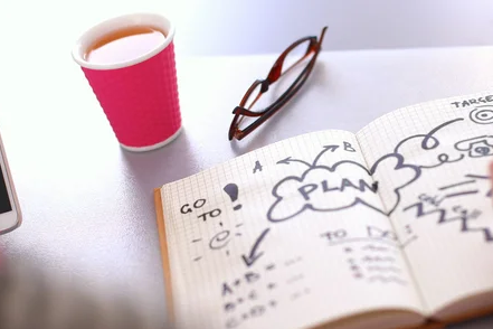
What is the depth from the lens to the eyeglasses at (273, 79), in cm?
82.1
